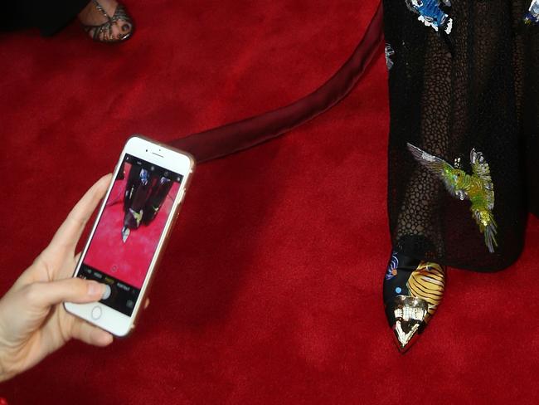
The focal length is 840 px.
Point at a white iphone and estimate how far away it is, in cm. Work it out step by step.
Location: (132, 231)
Endpoints: (99, 326), (162, 145)
Size in the image = √((162 − 99)² + (326 − 145)²) = 192 px
True size ≈ 15.4 cm
Distance from the camera = focal length × true size ÷ size in the image = 840 × 15.4 ÷ 192 = 67.4 cm
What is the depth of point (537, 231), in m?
0.747
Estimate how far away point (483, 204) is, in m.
0.671
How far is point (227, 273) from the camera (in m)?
0.769
